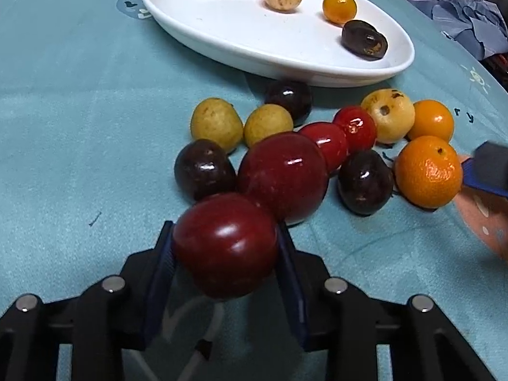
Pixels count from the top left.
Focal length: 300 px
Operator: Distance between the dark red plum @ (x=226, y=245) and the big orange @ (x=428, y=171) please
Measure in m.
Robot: It's about 0.122 m.
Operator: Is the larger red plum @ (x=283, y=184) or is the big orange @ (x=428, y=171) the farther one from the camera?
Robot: The big orange is further away.
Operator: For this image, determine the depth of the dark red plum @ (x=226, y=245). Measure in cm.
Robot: That's 9.1 cm.
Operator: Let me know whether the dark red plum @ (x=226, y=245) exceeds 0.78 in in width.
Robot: yes
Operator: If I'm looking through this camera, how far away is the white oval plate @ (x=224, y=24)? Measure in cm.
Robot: Maybe 24.5 cm.
